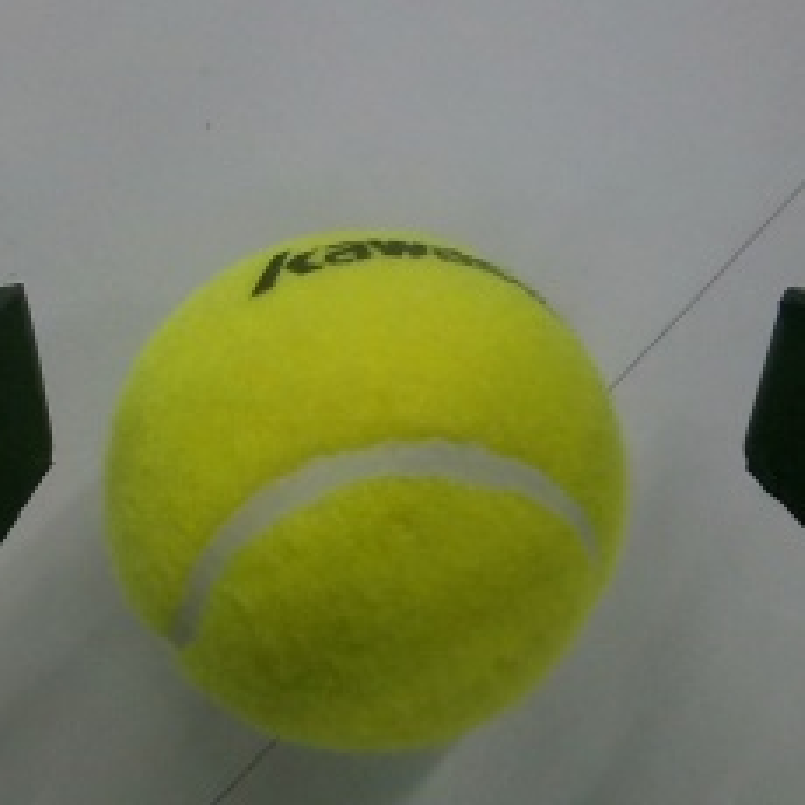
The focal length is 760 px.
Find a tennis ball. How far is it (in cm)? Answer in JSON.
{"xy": [362, 530], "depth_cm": 7.1}
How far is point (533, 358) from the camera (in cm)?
8.1
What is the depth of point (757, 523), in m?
0.14
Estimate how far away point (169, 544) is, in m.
0.08
